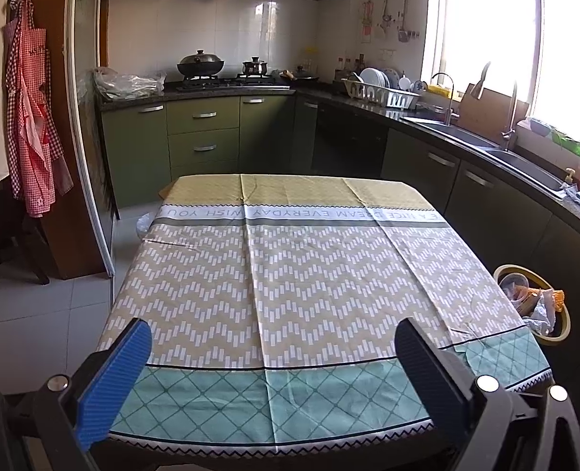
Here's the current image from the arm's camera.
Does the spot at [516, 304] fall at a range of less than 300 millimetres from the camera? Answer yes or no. no
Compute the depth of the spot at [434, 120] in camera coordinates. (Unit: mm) about 1392 millimetres
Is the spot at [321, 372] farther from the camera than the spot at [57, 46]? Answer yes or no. no
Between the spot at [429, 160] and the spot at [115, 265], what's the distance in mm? about 1610 millimetres
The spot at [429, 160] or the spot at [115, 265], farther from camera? the spot at [115, 265]
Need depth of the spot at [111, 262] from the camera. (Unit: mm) about 1306 millimetres
